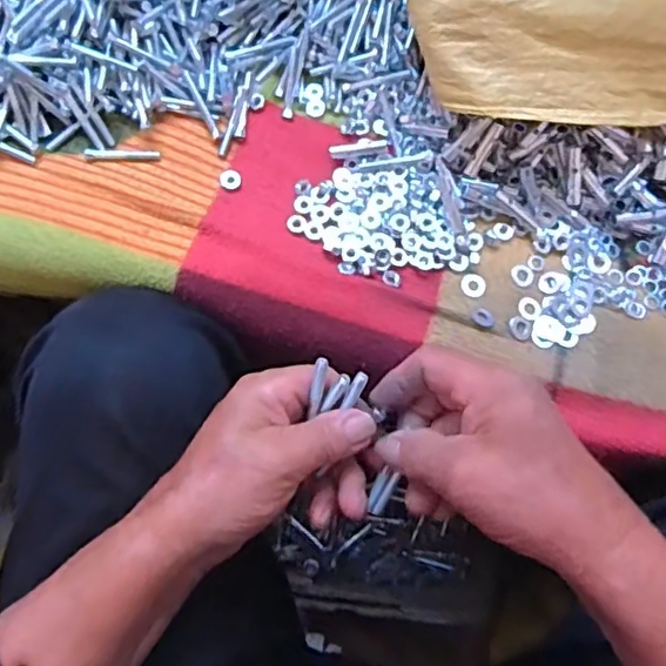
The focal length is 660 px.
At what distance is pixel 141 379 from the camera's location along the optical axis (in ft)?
1.312

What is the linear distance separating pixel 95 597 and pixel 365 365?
21.1 centimetres

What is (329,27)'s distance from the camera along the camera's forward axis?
0.490 meters

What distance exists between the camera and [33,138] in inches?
19.63

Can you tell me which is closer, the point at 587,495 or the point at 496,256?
the point at 587,495

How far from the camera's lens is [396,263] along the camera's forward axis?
48.3cm

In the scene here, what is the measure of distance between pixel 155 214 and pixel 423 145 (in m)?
0.210

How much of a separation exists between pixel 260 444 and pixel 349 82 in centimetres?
29.1

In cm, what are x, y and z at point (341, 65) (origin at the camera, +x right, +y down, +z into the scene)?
(0.7, -21.6, 49.6)

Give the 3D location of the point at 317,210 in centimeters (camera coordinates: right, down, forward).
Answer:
(-1.2, -9.7, 49.3)

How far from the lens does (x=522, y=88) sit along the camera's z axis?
1.399ft

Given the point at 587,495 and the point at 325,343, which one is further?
the point at 325,343

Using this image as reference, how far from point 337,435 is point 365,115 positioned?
0.253 meters

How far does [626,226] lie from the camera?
486mm

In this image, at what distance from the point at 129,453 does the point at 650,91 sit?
40.6cm

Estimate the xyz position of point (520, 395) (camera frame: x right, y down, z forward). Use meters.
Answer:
(0.096, 0.028, 0.351)

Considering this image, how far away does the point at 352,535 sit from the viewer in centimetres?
75.0

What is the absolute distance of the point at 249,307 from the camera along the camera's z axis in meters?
0.472

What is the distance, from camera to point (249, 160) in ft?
1.652

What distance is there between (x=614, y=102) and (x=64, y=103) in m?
0.408
